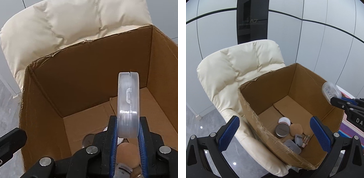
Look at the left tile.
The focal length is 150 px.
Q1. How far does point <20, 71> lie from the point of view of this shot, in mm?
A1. 423 millimeters

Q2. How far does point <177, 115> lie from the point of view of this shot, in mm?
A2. 311 millimeters

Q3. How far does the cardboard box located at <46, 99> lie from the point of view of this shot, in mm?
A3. 370 millimeters

